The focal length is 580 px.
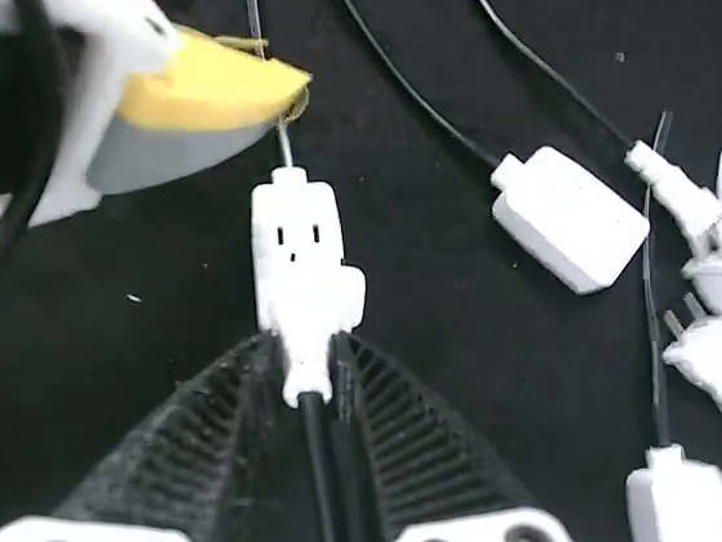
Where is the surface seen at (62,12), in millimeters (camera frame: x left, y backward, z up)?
(35, -68, 31)

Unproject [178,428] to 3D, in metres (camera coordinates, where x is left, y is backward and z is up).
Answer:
(0.030, -0.096, -0.026)

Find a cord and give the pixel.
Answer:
(321, 480)

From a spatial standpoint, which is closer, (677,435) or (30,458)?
(30,458)

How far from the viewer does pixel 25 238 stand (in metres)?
0.20

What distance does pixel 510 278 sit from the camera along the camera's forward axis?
0.22 meters

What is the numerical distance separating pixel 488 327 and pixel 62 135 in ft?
0.56

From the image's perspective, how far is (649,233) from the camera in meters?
0.23

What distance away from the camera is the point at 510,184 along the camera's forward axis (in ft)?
0.71

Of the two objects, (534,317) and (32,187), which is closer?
(32,187)

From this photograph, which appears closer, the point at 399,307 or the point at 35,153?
the point at 35,153

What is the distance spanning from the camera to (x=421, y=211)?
22.1 cm

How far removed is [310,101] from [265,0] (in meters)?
0.04

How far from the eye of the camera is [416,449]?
9.4cm

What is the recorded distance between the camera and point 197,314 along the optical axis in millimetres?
203

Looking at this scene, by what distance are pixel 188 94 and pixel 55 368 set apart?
0.14m

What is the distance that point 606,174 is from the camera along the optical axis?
0.24m

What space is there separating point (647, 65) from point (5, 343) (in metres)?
0.26
